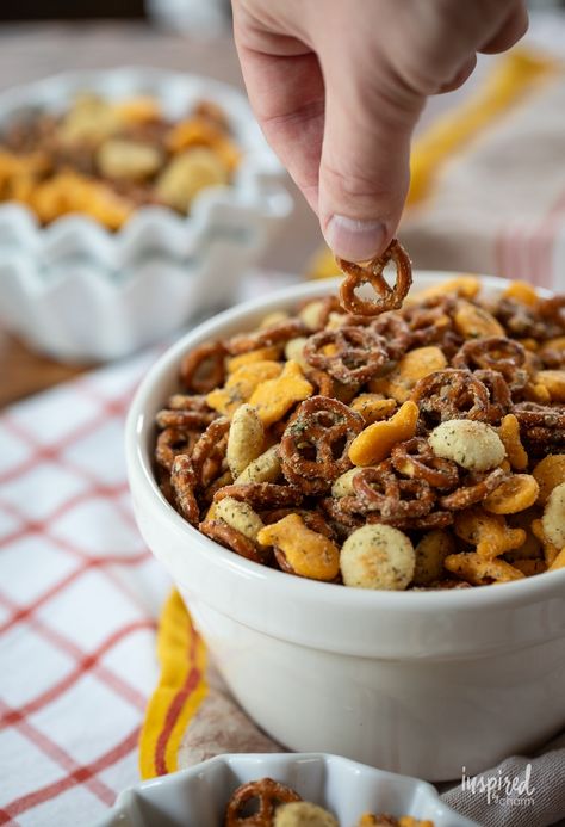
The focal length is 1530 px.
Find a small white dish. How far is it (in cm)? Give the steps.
Position in the image: (293, 771)
Endpoints: (118, 800), (472, 821)
Size in pixels = sqrt((472 - 118)**2 + (821 - 800)**2) = 355 px
True size ~ 9.5 cm
Distance from the camera = focal length * true size / size in pixels = 1530 * 9.5 / 355 = 40.9 cm
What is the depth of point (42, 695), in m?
0.50
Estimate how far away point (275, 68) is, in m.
0.41
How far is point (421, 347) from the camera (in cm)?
47.2
